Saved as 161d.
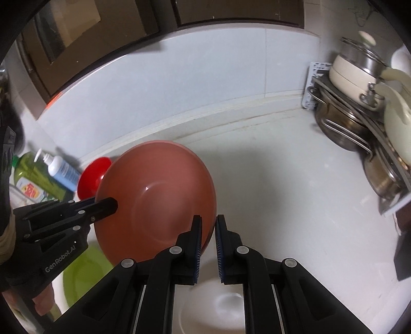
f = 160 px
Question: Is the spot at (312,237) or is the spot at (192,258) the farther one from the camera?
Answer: The spot at (312,237)

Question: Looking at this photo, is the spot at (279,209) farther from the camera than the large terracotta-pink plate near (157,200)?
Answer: Yes

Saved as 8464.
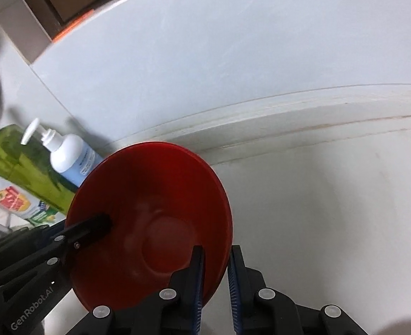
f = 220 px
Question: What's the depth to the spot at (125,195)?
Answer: 15.5 cm

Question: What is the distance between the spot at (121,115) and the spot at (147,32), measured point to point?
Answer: 12.1 cm

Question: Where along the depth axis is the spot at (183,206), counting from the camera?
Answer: 15.4 cm

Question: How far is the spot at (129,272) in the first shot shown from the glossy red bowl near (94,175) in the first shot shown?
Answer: 35.1 cm

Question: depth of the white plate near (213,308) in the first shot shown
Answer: 17.7 cm

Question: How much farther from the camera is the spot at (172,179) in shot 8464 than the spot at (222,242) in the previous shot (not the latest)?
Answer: 6.6 cm

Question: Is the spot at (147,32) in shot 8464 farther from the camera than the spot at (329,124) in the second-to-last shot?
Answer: No

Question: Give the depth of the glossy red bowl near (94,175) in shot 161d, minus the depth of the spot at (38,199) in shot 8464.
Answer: 7.9 cm

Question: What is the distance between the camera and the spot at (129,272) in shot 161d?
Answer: 5.5 cm

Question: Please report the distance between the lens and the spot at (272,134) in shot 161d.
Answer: 33.8 cm

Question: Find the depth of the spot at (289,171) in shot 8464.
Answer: 26.0 cm

